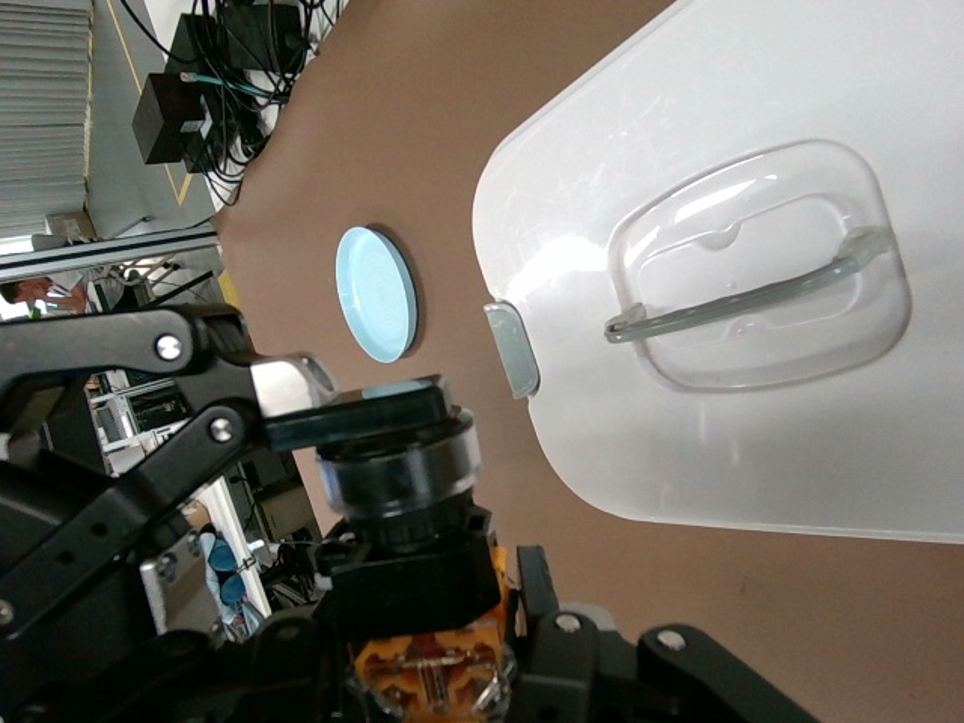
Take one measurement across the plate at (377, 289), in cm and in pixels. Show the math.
Physical size ≈ 18.1 cm
Edges: (365, 227), (388, 362)
Apparent size = sqrt((388 - 365)^2 + (362 - 227)^2) = 137 px
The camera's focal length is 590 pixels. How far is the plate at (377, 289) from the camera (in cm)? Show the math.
Distance from the camera = focal length * physical size / apparent size = 590 * 18.1 / 137 = 77.9 cm
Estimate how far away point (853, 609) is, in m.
0.405
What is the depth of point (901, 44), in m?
0.185
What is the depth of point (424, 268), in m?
0.692
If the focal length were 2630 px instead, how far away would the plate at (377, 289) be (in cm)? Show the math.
Distance from the camera = focal length * physical size / apparent size = 2630 * 18.1 / 137 = 347.5 cm
